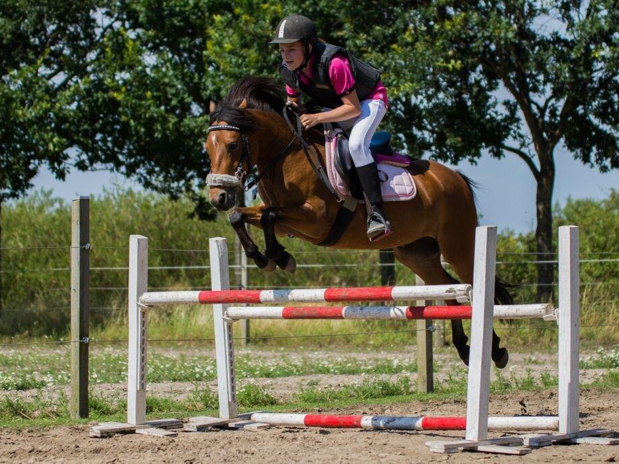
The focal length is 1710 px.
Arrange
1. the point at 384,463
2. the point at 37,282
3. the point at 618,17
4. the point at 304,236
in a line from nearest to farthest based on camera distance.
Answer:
1. the point at 384,463
2. the point at 304,236
3. the point at 618,17
4. the point at 37,282

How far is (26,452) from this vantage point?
983 centimetres

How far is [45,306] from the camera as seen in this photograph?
100 ft

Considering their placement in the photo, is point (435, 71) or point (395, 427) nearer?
point (395, 427)

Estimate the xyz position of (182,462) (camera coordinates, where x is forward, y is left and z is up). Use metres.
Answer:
(9.11, 0.68, -1.23)

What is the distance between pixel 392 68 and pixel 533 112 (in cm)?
392

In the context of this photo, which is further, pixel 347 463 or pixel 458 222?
pixel 458 222

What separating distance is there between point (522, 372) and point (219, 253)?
24.3 ft

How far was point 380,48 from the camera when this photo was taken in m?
27.7

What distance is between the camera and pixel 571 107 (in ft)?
91.2

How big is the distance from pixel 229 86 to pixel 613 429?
16819mm

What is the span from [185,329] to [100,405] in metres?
12.0

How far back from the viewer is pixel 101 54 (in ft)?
103

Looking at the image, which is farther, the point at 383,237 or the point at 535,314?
the point at 383,237

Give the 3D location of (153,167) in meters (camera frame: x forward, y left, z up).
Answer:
(30.86, 2.81, 1.17)

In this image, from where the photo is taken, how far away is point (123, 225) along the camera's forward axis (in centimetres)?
3761

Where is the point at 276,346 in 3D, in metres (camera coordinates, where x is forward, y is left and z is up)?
(24.86, 0.47, -1.67)

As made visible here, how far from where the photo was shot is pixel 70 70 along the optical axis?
30325 mm

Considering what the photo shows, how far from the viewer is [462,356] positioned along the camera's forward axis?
13068 millimetres

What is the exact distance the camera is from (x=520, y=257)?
1285 inches

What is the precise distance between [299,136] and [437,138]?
54.5 ft

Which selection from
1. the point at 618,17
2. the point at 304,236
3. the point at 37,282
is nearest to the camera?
the point at 304,236

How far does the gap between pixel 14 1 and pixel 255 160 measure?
64.9 ft
